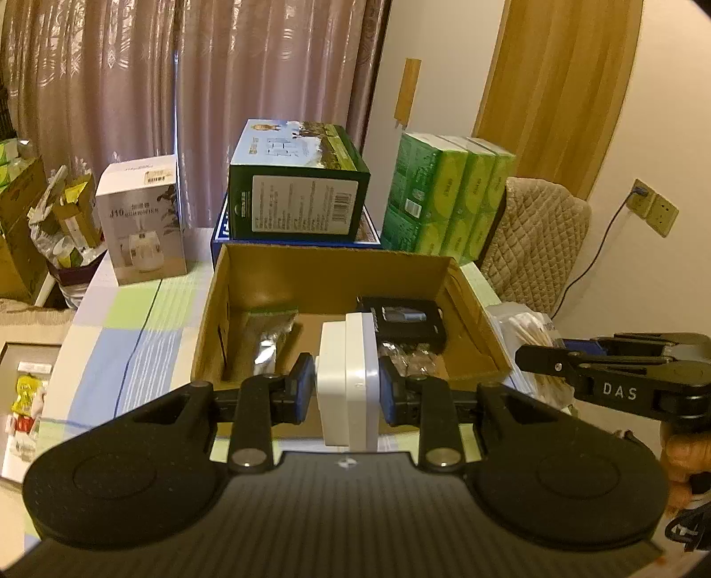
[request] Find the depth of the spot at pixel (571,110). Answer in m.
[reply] 0.622
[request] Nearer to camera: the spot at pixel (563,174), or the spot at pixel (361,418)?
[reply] spot at pixel (361,418)
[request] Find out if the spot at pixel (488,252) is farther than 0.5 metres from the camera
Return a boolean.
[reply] true
